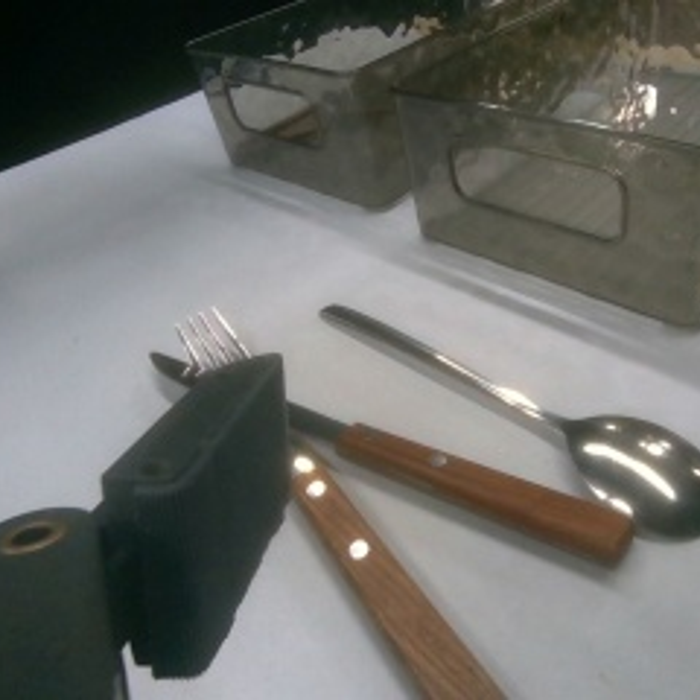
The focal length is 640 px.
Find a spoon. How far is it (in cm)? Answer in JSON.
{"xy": [643, 468], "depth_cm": 20.0}
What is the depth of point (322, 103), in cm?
32.4
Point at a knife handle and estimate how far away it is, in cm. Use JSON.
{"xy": [573, 523], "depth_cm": 17.9}
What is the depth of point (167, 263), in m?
0.341
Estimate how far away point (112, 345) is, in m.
0.292
